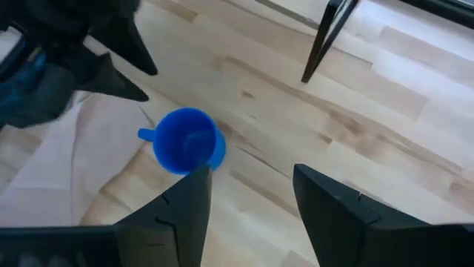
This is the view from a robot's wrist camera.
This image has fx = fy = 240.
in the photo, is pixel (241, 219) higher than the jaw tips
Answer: No.
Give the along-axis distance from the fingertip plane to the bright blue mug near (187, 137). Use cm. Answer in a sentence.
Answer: Moving straight along its axis, the tool tip reaches the level of the bright blue mug near (187, 137) after 27.8 cm.
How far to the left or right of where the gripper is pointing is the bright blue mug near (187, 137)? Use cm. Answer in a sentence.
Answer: To line the gripper up with the bright blue mug near (187, 137), it needs to move 9.3 cm left.
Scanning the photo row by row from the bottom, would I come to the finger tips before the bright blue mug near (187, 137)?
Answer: Yes.
